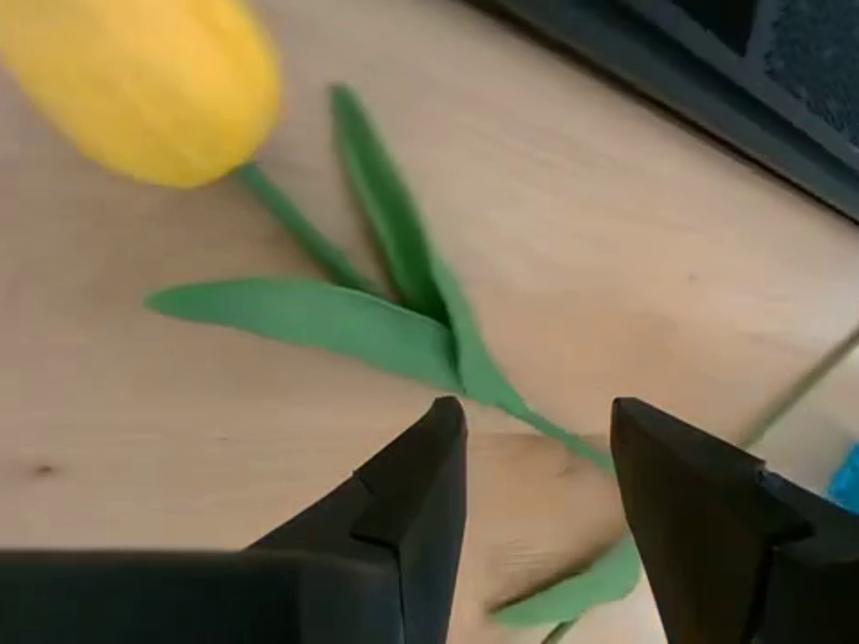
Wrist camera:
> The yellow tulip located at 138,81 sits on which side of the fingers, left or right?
Left
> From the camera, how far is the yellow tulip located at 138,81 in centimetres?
8.9 cm
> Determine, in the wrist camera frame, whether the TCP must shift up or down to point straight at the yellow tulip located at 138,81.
Up
